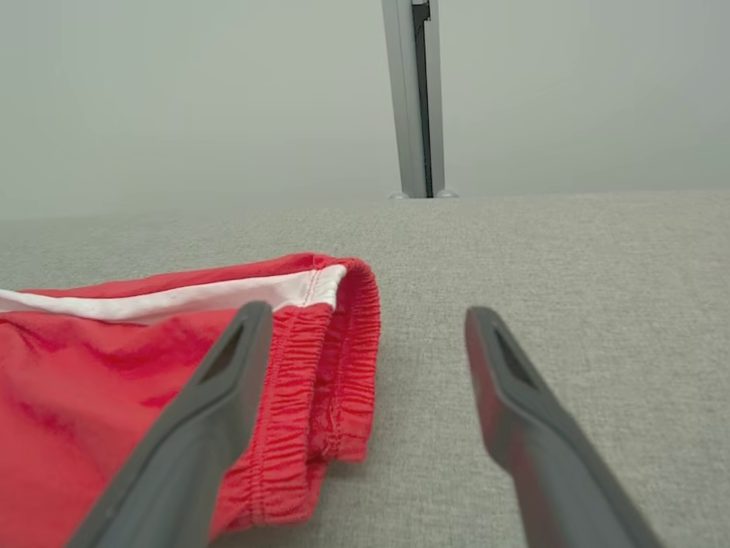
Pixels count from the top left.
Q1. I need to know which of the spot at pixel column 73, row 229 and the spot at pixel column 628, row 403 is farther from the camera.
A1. The spot at pixel column 73, row 229.

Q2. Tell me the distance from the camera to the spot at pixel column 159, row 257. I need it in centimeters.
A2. 38.0 centimeters.

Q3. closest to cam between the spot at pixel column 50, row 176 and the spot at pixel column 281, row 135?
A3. The spot at pixel column 281, row 135.

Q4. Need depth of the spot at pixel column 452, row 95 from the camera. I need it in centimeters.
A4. 64.6 centimeters.

